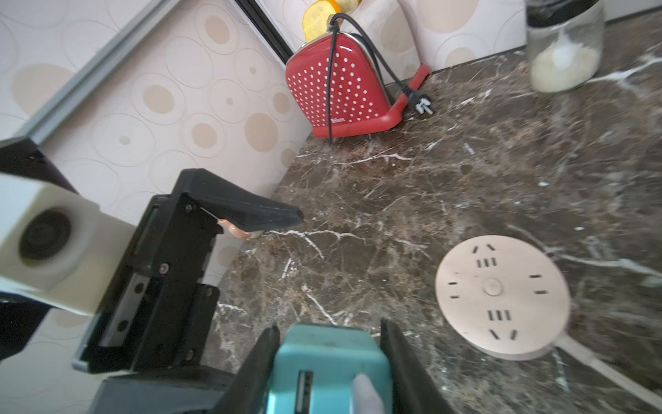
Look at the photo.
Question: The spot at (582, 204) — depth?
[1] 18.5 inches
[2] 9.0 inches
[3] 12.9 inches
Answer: [2]

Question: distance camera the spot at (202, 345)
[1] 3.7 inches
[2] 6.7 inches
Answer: [2]

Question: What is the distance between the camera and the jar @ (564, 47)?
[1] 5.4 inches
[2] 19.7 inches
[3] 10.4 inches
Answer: [3]

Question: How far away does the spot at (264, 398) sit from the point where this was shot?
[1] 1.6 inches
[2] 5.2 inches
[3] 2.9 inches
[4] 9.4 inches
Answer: [3]

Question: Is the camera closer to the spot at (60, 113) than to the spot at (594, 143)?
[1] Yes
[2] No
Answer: [2]

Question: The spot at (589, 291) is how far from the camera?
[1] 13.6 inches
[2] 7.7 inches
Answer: [2]

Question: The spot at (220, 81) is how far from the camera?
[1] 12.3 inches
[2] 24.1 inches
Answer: [2]

